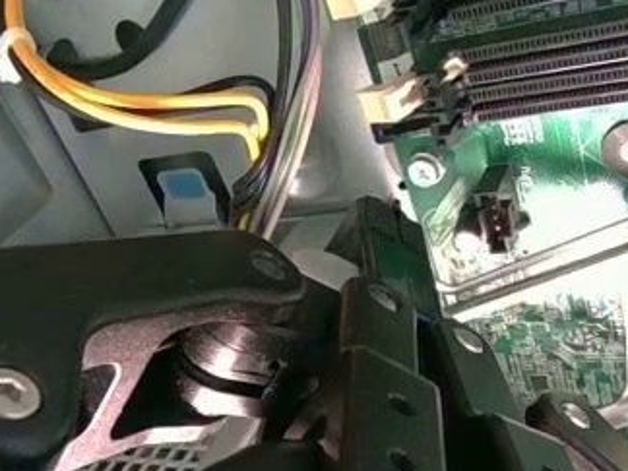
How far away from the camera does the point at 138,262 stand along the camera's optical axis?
0.10 metres

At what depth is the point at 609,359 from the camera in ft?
0.58

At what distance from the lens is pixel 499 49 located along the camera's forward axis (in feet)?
0.46

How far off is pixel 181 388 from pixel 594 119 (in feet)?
0.31

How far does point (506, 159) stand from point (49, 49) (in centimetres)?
12.2

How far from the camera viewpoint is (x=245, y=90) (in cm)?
14.3

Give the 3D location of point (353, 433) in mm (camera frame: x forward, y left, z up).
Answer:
(83, -4, -22)

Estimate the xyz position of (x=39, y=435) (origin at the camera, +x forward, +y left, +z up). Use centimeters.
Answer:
(7.0, 2.5, -1.8)

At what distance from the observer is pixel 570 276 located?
168 millimetres

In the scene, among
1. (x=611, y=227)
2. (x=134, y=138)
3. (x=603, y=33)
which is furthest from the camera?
(x=134, y=138)

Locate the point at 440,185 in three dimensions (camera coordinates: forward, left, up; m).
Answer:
(0.170, -0.028, 0.011)

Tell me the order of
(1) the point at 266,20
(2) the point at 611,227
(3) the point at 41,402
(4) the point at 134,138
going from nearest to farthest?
(3) the point at 41,402 → (2) the point at 611,227 → (1) the point at 266,20 → (4) the point at 134,138

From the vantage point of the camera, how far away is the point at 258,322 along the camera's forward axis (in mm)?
110

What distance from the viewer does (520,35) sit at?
0.468 feet

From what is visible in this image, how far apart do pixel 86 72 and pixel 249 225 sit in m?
0.07

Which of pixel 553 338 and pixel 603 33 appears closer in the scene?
pixel 603 33

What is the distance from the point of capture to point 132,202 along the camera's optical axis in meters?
0.23

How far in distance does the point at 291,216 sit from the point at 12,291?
0.12m

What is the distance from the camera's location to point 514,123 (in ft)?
0.51

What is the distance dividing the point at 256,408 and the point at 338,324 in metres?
0.02

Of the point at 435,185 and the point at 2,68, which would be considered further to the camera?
the point at 435,185

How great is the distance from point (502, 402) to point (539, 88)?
0.06 metres
